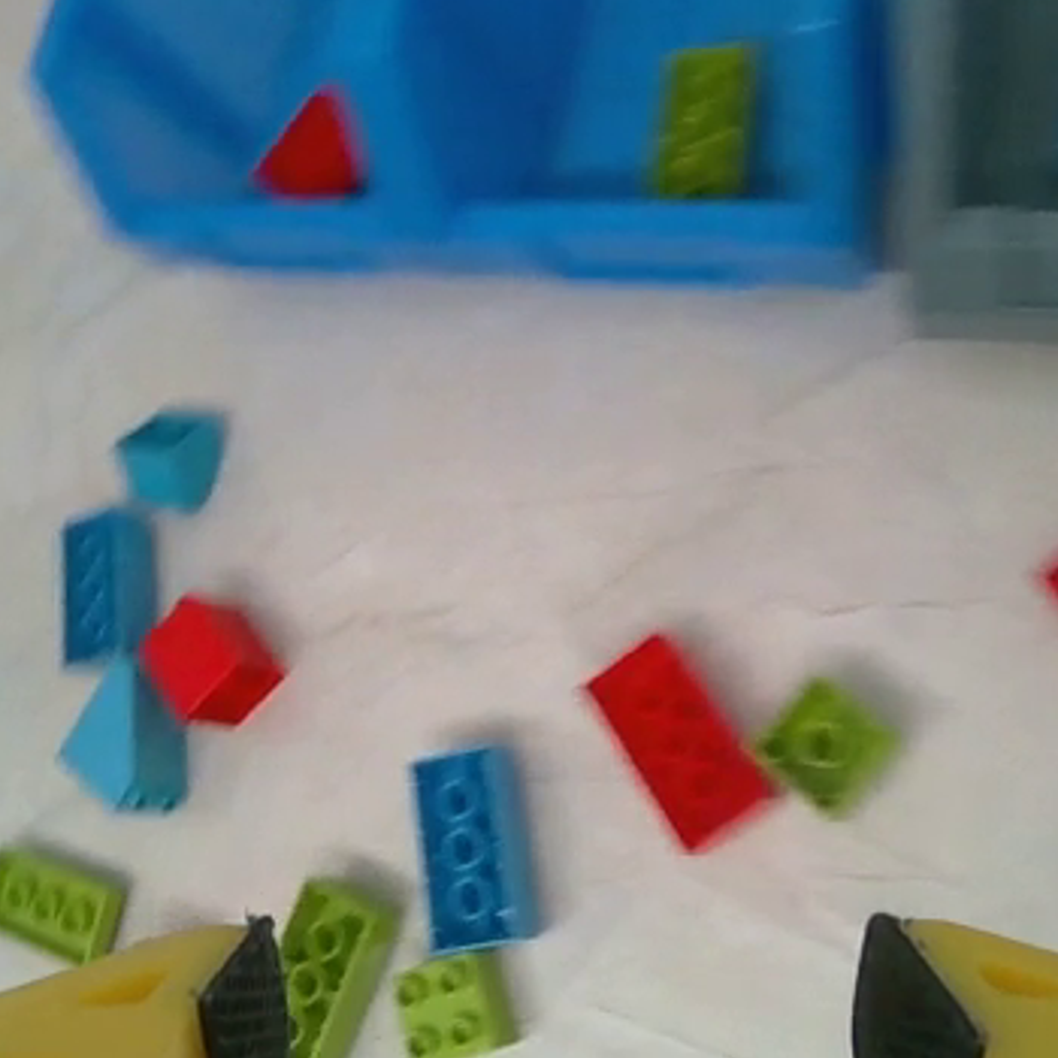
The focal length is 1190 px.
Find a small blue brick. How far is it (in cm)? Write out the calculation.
Location: (473, 820)
Endpoints: (462, 753), (487, 945)
Span in pixels = sqrt((487 - 462)**2 + (945 - 753)**2) = 194 px
Physical span ~ 6.2 cm
Distance = focal length * physical span / span in pixels = 1190 * 6.2 / 194 = 38.0 cm
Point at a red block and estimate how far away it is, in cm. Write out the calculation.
Location: (699, 775)
Endpoints: (620, 660), (733, 824)
Span in pixels = sqrt((733 - 620)**2 + (824 - 660)**2) = 199 px
Physical span ~ 6.3 cm
Distance = focal length * physical span / span in pixels = 1190 * 6.3 / 199 = 37.7 cm
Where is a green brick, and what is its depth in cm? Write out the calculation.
Location: (457, 1017)
Endpoints: (403, 1021), (505, 995)
Span in pixels = sqrt((505 - 403)**2 + (1021 - 995)**2) = 105 px
Physical span ~ 3.5 cm
Distance = focal length * physical span / span in pixels = 1190 * 3.5 / 105 = 39.7 cm
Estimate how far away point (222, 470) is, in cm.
50.2
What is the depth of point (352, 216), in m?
0.43
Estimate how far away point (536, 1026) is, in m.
0.39
